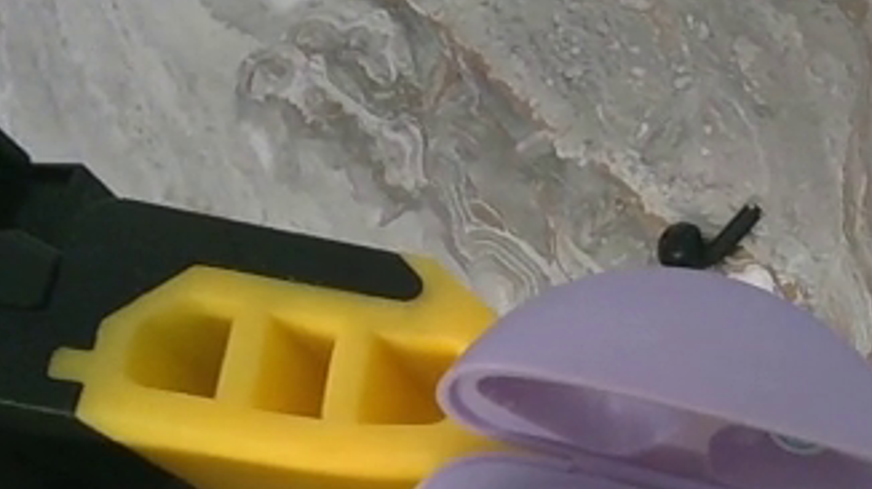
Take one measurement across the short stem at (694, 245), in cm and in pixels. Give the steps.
True span ~ 2.8 cm
Edges: (659, 256), (752, 229)
Apparent span = sqrt((752 - 659)**2 + (256 - 229)**2) = 97 px
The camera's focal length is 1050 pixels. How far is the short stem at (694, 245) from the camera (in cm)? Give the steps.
Distance from the camera = focal length * true span / apparent span = 1050 * 2.8 / 97 = 30.3 cm
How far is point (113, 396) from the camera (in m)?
0.109
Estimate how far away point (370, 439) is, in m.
0.110
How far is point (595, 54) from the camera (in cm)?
34.4
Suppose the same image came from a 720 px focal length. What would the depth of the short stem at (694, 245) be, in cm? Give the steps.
Distance from the camera = focal length * true span / apparent span = 720 * 2.8 / 97 = 20.8 cm
